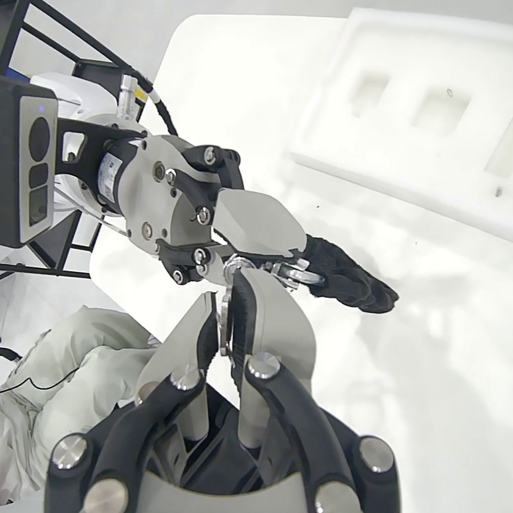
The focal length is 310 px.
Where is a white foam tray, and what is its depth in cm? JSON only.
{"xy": [412, 164], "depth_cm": 34.5}
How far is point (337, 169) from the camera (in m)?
0.40
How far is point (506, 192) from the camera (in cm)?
29.7
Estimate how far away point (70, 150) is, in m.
0.20
